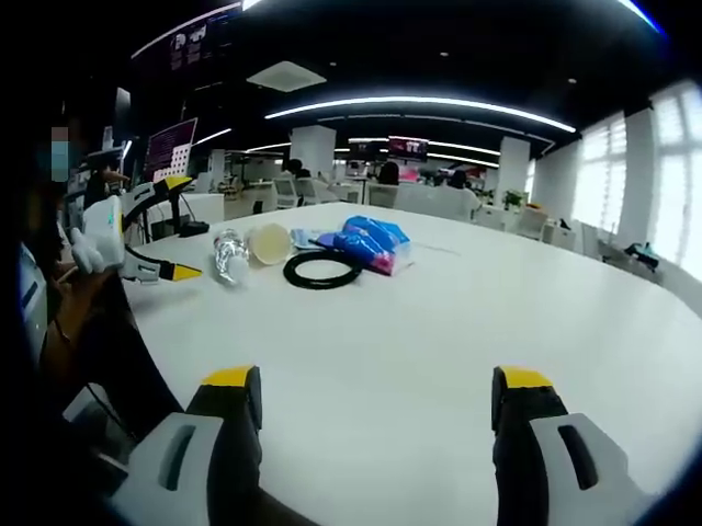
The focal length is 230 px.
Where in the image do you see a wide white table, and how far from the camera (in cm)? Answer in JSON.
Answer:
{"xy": [439, 329], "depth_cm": 25.9}

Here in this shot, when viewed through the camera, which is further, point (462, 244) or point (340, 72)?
point (340, 72)

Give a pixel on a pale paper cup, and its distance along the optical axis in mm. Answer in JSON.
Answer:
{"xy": [264, 243], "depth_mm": 366}

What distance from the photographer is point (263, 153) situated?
517.7cm

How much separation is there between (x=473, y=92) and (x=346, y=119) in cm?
367.7

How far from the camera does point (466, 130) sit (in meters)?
4.841

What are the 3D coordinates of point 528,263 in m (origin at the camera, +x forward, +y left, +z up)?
(0.559, -0.444, 0.011)

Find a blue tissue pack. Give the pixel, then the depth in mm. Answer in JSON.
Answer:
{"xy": [370, 241], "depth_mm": 409}

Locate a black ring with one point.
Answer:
(321,270)

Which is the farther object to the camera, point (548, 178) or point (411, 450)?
point (548, 178)

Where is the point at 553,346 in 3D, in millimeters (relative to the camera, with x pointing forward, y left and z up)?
(223, -235, -104)

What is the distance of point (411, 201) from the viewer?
162.9 cm

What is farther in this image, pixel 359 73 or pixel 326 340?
pixel 359 73

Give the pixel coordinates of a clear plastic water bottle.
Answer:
(225, 255)

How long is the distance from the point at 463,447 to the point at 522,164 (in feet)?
21.077

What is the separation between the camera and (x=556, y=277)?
477mm

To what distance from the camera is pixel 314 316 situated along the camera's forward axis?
10.21 inches

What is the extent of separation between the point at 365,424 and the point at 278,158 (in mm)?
6553

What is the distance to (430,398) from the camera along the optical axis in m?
0.165

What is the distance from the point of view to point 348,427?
0.439 ft

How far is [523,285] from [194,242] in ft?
2.522

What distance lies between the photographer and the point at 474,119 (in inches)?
167.60
